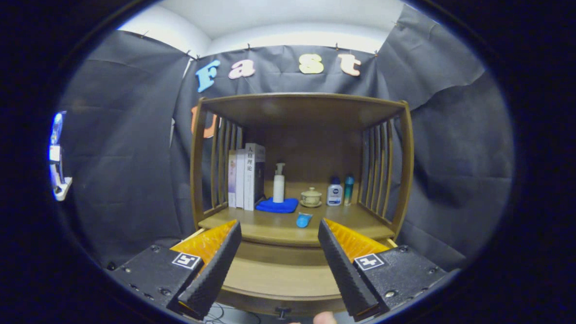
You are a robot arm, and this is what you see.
For this image, is the white pump bottle at (279, 183) less than 30 centimeters away from the camera? Format: JSON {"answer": false}
For this image, is the countertop at (280, 231) less than 84 centimeters away from the camera? Format: JSON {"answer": true}
For this image, is the spot at pixel (239, 84) less than 80 centimeters away from the camera? Format: JSON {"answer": false}
For this image, is the wooden cabinet at (405, 168) less than 10 centimeters away from the camera? Format: JSON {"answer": false}
For this image, is the folded blue cloth at (276, 205) less than 40 centimeters away from the camera? Format: JSON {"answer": false}
For this image, is the small lidded cup at (312, 197) less than 80 centimeters away from the camera? Format: JSON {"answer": true}
Can you tell how far the spot at pixel (260, 184) is from the camera in cm? Format: JSON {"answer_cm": 59.5}
How far away from the viewer does the drawer at (280, 277) sit in cm? Format: JSON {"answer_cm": 28.0}
